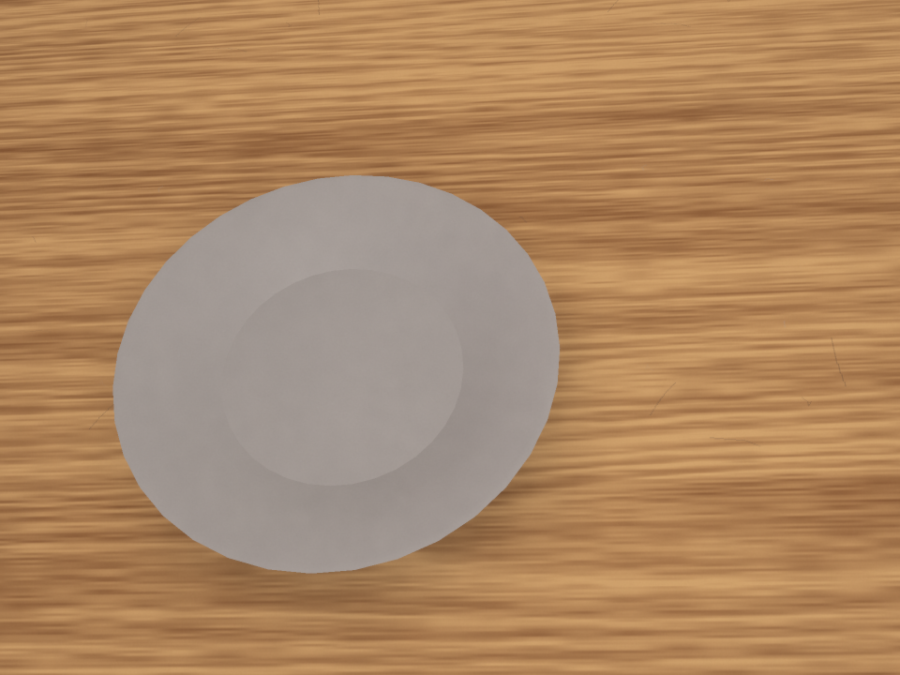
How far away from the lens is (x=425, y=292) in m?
0.38

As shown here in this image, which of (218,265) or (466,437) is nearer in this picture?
(466,437)

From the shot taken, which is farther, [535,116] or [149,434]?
[535,116]

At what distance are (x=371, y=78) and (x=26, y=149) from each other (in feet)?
0.55

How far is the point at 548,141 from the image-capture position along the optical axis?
423mm

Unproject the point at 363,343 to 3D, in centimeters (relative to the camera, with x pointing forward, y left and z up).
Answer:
(37.4, 3.5, -0.2)

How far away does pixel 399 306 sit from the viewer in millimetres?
381

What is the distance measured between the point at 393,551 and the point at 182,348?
0.406ft

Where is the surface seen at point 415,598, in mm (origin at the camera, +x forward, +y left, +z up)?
(326, 12, -91)

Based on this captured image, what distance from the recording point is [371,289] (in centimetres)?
38.6

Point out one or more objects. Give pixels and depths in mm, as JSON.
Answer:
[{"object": "plate", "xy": [336, 374], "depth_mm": 368}]

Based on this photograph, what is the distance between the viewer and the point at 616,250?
1.282ft

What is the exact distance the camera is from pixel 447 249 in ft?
1.26

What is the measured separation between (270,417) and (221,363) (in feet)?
0.11

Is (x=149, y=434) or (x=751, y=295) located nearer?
(x=149, y=434)

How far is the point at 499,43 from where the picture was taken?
0.46 meters

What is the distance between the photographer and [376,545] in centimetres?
31.8
